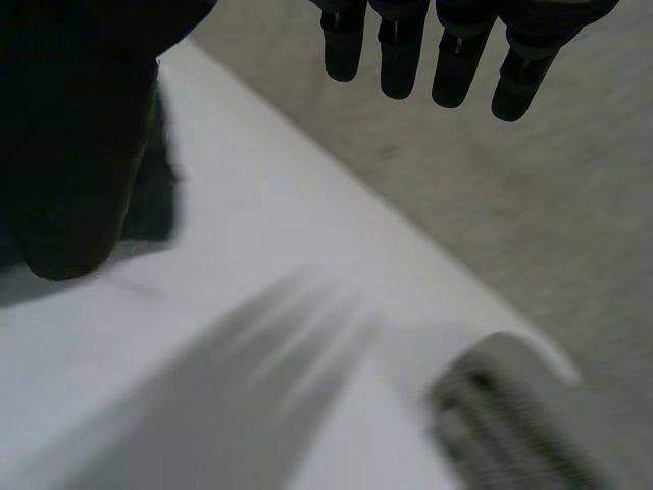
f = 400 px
Of the two, the spot at pixel x=429, y=293 and the spot at pixel x=463, y=464, the farther is the spot at pixel x=429, y=293.
The depth of the spot at pixel x=287, y=243 is 39 centimeters.
The camera depth at the spot at pixel x=432, y=475 is 27 centimeters.
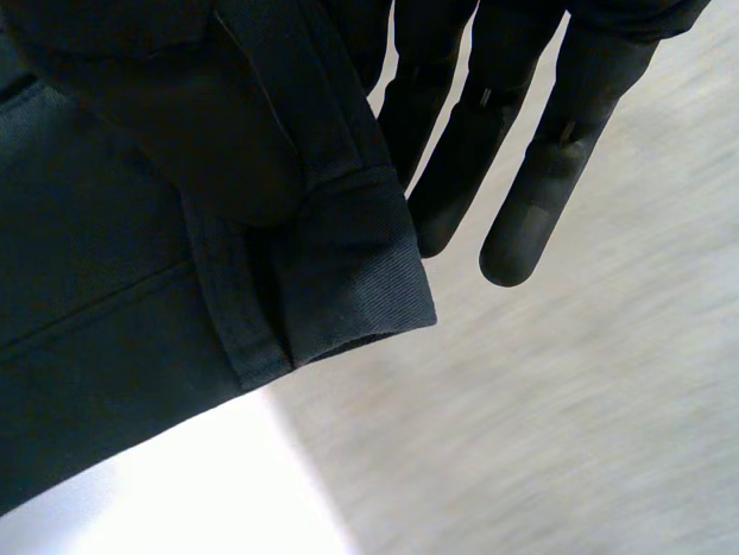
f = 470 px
Of the two, the spot at pixel x=425, y=542 and the spot at pixel x=703, y=130, the farther is the spot at pixel x=425, y=542.
The depth of the spot at pixel x=516, y=542 is 56 centimeters.
The camera depth at the spot at pixel x=687, y=385 is 52 centimeters.
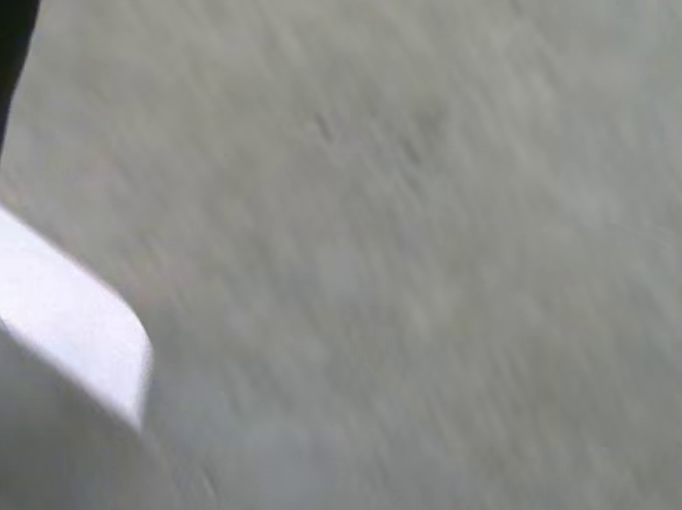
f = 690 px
Of the two, the spot at pixel x=184, y=128 and the spot at pixel x=245, y=411, the farther is the spot at pixel x=245, y=411.
The depth of the spot at pixel x=396, y=75 is 53 centimeters.
The camera depth at the spot at pixel x=422, y=206 is 57 centimeters.
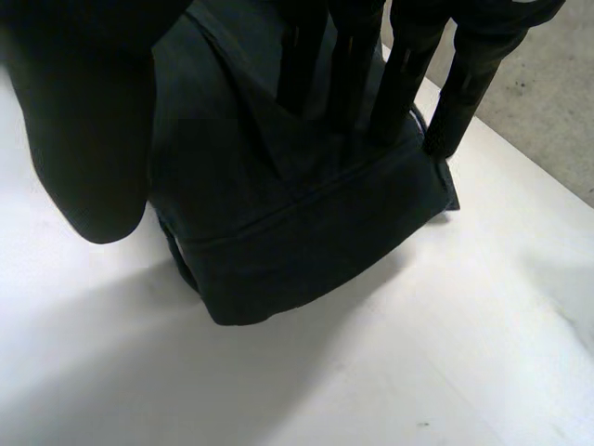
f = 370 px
Of the two, the spot at pixel x=357, y=413 and the spot at pixel x=79, y=316, the farther is the spot at pixel x=357, y=413.
The depth of the spot at pixel x=369, y=304 is 20 centimeters.
The camera depth at the spot at pixel x=322, y=332 is 17 centimeters.
